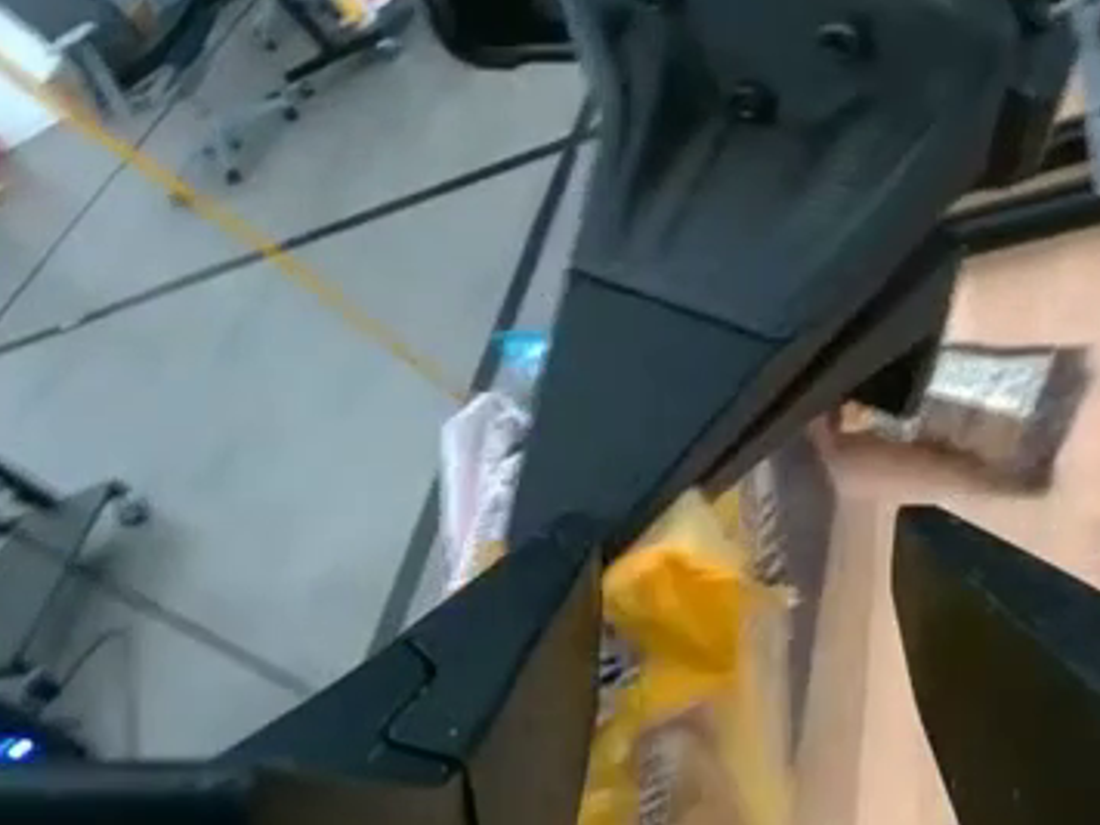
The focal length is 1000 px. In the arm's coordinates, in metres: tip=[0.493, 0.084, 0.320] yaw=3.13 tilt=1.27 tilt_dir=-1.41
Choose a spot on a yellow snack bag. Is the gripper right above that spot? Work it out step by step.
Yellow snack bag: pixel (684, 808)
Going straight down, the gripper lands at: (764, 572)
Offset right in the image ≈ -0.019 m
Offset up in the image ≈ -0.016 m
Image right, in the arm's axes = (cos(yaw), sin(yaw)) = (cos(3.13), sin(3.13)) = (-1.000, 0.012)
Image up, in the arm's axes = (-sin(yaw), cos(yaw)) = (-0.012, -1.000)
Move = offset right × image right + offset up × image up = -0.019 × (-1.000, 0.012) + (-0.016) × (-0.012, -1.000) = (0.019, 0.016) m
Goal = tip + move = (0.493, 0.084) + (0.019, 0.016) = (0.512, 0.100) m
Length of the move = √(0.019² + 0.016²) = 0.025 m
Lined up (within 0.02 m)? 0.025 ≥ 0.02, so no
